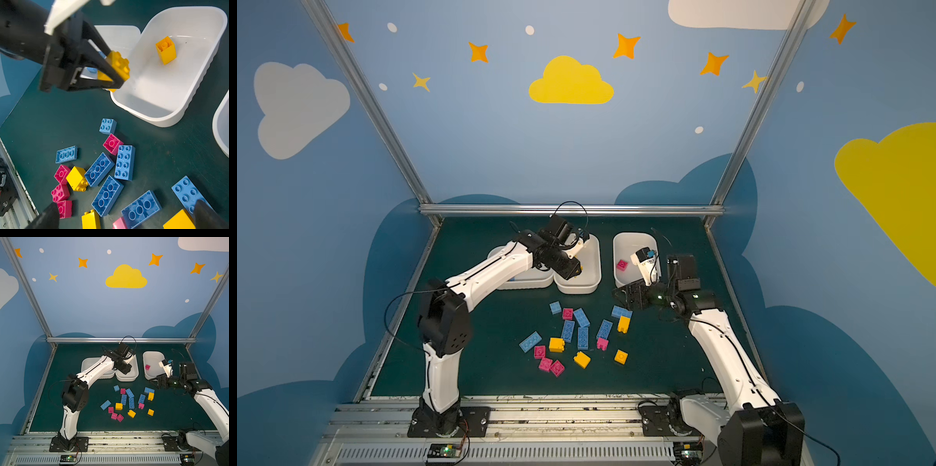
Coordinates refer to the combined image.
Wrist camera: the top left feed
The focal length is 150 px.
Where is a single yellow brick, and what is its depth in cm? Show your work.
Pixel: (165, 49)
Edges: (160, 41), (173, 60)
Size in pixels = sqrt((173 - 160)^2 + (60 - 41)^2) = 23 px
True size: about 5.1 cm
Distance = focal length * true size / size in pixels = 150 * 5.1 / 23 = 33.3 cm
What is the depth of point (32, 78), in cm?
69.8
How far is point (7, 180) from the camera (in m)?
0.47
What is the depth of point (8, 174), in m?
0.48
